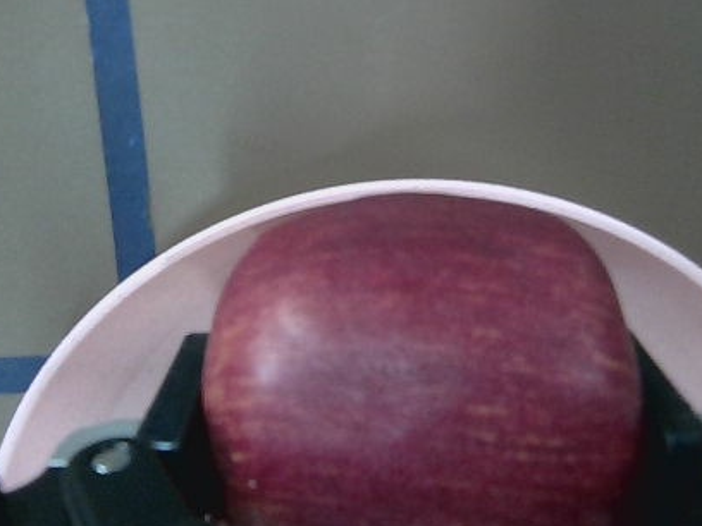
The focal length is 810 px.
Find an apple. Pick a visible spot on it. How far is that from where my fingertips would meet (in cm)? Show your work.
Where the fingertips would meet: pixel (405, 369), depth ≈ 15.9 cm
Apple: pixel (424, 399), depth ≈ 11.8 cm
Forward = object depth - fingertip depth = 11.8 - 15.9 = -4.1 cm
Right of the fingertips ≈ 0.0 cm
Down from the fingertips ≈ -0.6 cm
Total distance = sqrt(forward^2 + right^2 + down^2) = sqrt((-4.1)^2 + 0.0^2 + (-0.6)^2) = 4.1 cm
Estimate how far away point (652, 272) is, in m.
0.17
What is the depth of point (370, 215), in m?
0.14
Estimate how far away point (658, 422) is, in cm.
11.7
